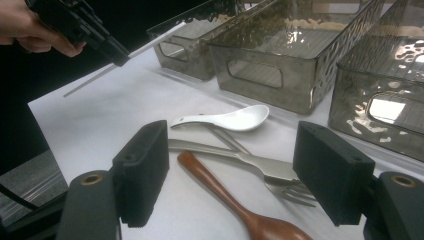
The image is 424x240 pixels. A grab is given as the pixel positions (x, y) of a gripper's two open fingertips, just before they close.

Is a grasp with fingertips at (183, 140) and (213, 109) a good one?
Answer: Yes

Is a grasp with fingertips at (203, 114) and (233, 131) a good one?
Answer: No

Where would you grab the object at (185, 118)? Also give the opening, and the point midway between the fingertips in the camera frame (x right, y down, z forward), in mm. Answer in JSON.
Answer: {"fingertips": [[211, 136], [223, 111]], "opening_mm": 48, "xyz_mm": [8, 4, 285]}

